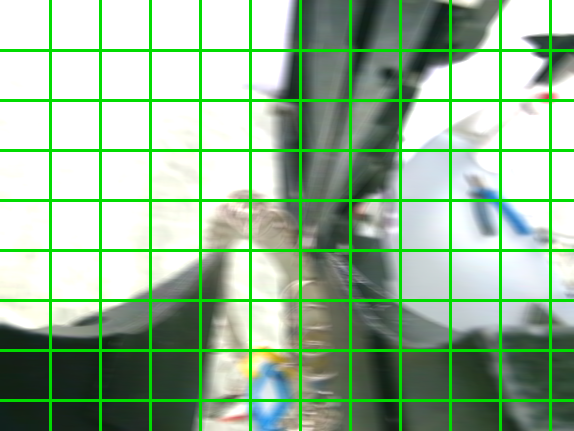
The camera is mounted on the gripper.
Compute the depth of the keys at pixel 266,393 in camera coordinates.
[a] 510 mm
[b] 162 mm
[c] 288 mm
b

